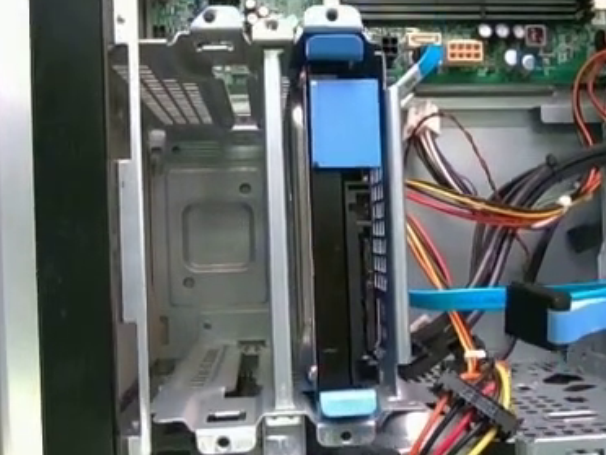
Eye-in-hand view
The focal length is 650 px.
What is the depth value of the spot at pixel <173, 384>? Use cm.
24.0 cm

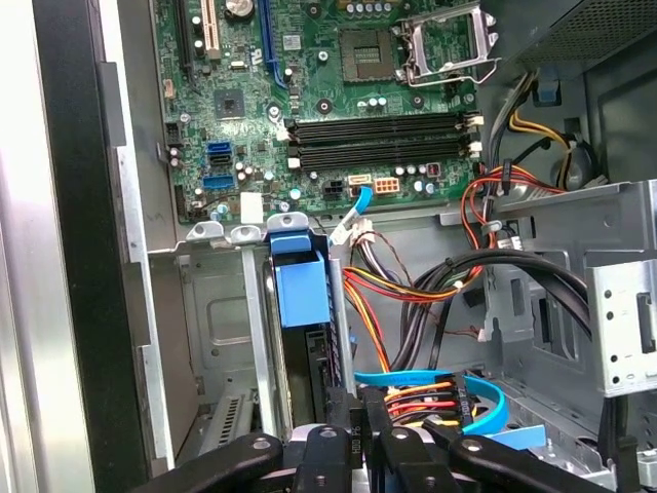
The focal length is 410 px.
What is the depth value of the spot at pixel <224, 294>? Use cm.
32.7 cm

